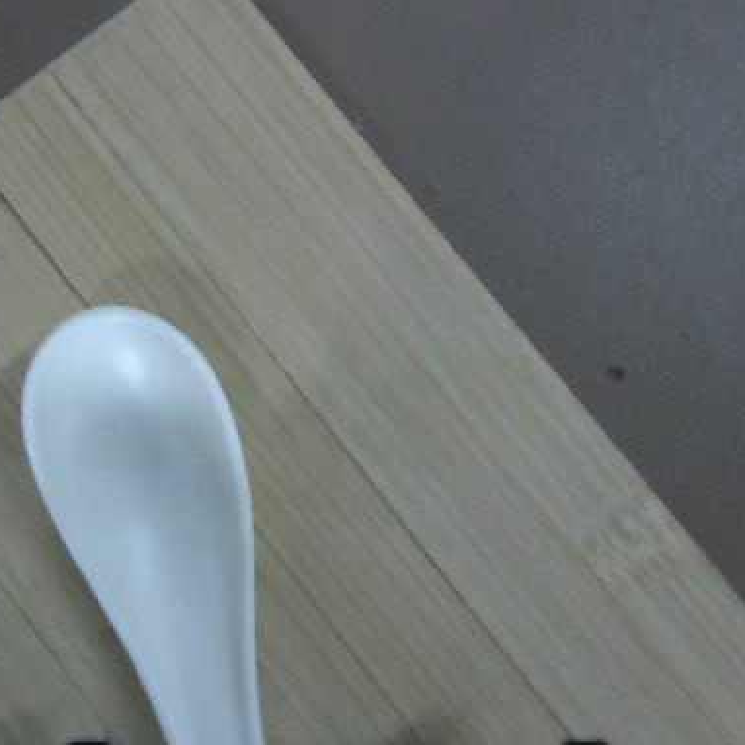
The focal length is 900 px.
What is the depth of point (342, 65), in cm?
19.5
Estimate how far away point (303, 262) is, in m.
0.178
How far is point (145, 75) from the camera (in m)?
0.181
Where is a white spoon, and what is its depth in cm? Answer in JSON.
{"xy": [129, 426], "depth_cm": 16.0}
